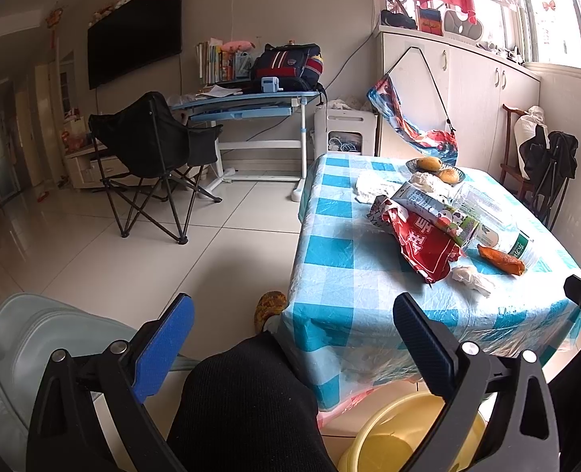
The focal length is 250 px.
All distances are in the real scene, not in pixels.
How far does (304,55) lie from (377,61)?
505 mm

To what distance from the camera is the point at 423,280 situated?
23.9 cm

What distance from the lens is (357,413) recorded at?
45.7 cm

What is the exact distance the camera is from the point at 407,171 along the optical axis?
516 mm

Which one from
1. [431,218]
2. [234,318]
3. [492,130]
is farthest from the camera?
[492,130]

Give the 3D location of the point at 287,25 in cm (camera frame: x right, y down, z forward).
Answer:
(-2.1, -133.8, 115.1)

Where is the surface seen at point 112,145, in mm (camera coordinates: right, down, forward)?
(-812, -402, 855)

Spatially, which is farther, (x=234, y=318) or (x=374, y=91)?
(x=374, y=91)

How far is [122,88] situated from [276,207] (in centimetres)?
184.7

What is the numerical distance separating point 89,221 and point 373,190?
1.797m

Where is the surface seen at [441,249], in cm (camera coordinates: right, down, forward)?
(17.3, 1.7, 24.6)

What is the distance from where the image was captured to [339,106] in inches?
49.20

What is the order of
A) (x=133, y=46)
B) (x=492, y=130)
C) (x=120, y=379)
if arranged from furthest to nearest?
(x=133, y=46)
(x=492, y=130)
(x=120, y=379)

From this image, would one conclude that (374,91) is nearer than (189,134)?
No

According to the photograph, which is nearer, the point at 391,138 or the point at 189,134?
the point at 189,134

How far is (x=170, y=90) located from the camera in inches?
59.51

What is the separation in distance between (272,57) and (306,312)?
1.241 metres

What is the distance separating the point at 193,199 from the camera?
3.674ft

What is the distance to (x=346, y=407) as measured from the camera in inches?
11.89

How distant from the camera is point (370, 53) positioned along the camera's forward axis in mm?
1171

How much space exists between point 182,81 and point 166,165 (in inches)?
42.22

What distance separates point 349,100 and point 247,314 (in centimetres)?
134.8

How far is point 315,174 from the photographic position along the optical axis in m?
0.514
